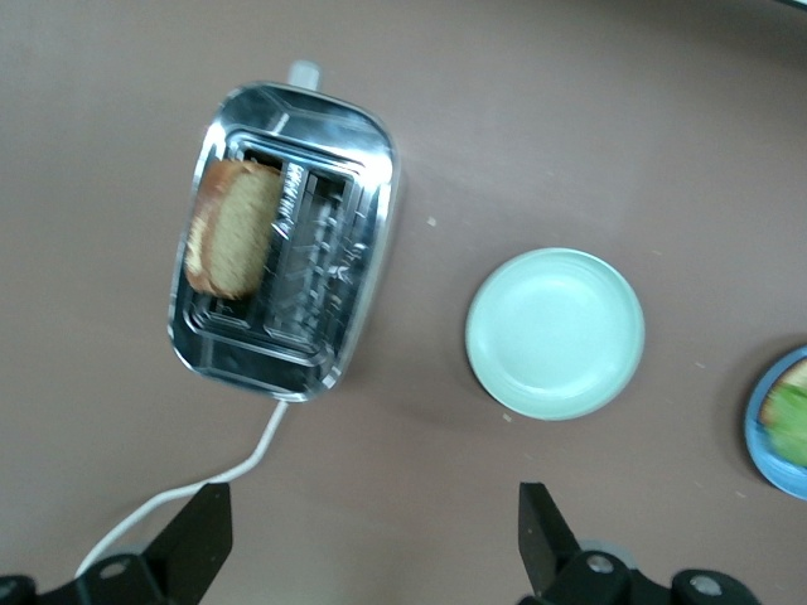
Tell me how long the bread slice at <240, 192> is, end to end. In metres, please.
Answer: 0.103 metres.
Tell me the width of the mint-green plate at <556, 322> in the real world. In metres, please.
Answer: 0.202 metres.
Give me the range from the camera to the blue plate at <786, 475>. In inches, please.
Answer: 23.2 inches.
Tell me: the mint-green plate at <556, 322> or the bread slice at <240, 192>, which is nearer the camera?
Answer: The bread slice.
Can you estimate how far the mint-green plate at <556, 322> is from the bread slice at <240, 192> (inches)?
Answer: 15.0 inches.
